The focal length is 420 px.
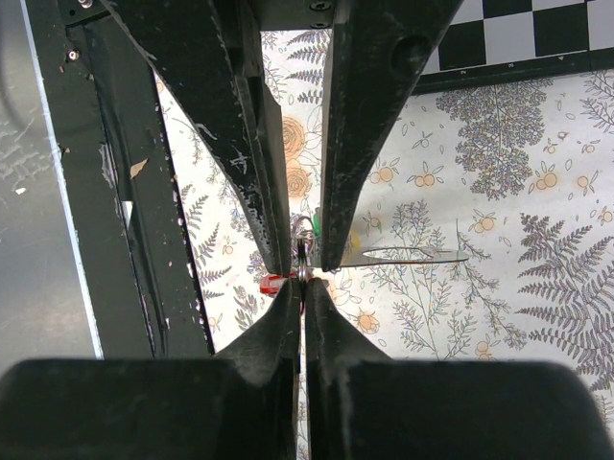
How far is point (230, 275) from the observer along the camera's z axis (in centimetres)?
39.9

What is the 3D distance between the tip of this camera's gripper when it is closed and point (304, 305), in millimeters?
33

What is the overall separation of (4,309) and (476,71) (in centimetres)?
53.2

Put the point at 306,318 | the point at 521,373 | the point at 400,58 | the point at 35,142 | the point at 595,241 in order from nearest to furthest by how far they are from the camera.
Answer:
the point at 521,373, the point at 400,58, the point at 306,318, the point at 595,241, the point at 35,142

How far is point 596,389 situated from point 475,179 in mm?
199

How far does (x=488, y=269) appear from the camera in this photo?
0.35 metres

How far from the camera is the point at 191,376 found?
3.3 cm

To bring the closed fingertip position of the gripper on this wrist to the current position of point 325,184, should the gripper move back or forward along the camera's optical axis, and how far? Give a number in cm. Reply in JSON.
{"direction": "back", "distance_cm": 4.0}

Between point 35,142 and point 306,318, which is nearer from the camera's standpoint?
point 306,318

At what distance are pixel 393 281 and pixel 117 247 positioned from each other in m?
0.28

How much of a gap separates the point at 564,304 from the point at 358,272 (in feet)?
0.56

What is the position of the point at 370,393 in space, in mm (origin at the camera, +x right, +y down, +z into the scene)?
(5, 12, 31)

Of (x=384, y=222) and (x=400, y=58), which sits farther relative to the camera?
(x=384, y=222)

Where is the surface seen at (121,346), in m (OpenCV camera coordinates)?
(-0.192, 0.120, 0.424)

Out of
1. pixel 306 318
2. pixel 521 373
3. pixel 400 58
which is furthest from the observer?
pixel 306 318

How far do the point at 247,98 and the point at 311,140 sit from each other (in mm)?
293

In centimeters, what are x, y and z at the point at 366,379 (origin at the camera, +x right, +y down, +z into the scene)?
(0.5, 1.2, 3.2)

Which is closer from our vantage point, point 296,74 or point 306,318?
point 306,318

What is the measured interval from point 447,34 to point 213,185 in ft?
0.79

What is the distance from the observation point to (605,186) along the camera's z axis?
0.33 m

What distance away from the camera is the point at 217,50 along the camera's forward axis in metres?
0.08

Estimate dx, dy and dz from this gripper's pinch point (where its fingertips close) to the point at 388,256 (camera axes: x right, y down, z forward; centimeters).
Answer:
(7.3, 0.3, 21.8)

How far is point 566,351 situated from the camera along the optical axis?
0.34 m

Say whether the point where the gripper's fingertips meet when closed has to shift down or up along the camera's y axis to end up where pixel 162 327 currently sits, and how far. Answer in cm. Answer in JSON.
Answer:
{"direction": "down", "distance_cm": 7.8}

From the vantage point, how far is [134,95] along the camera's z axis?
0.41 metres

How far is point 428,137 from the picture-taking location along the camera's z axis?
35.7cm

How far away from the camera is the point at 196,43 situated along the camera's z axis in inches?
3.02
